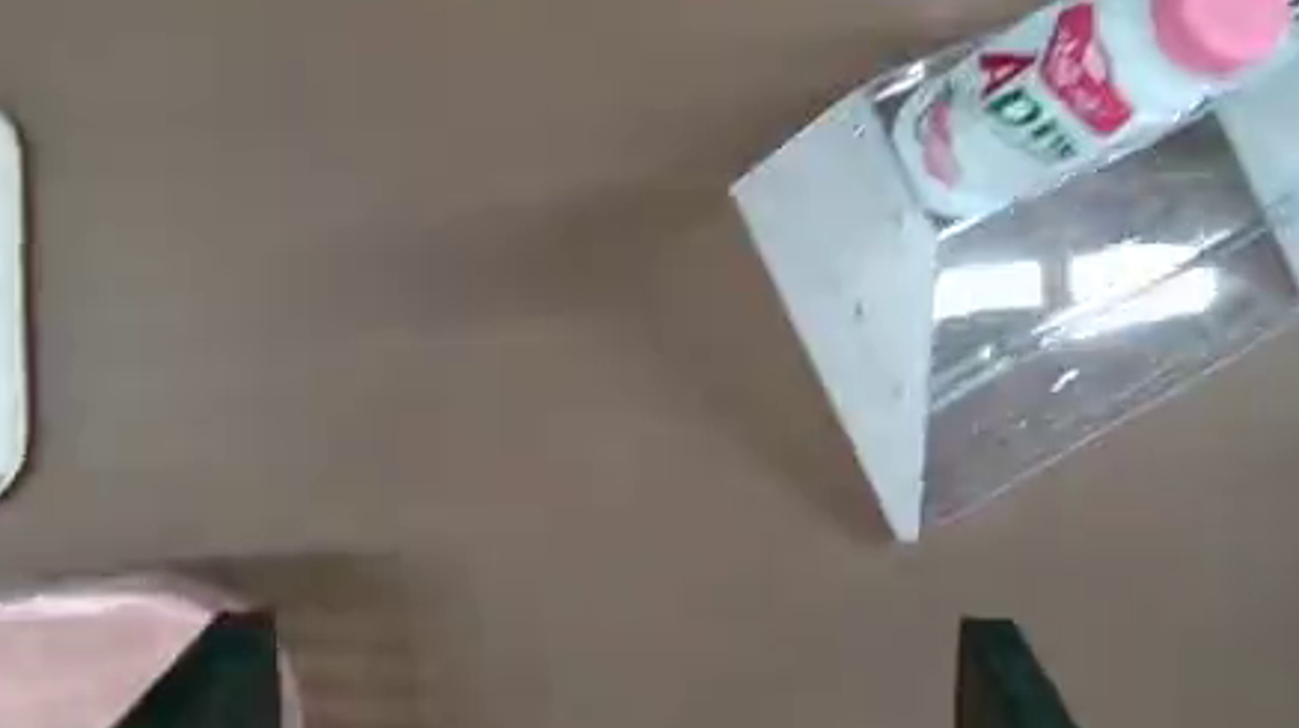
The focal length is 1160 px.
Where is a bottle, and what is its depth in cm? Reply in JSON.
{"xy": [1059, 93], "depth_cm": 40.4}
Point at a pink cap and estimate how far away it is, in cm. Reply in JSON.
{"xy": [1220, 4], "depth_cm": 34.8}
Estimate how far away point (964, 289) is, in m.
0.730
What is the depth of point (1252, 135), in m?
0.769
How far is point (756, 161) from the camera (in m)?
0.717
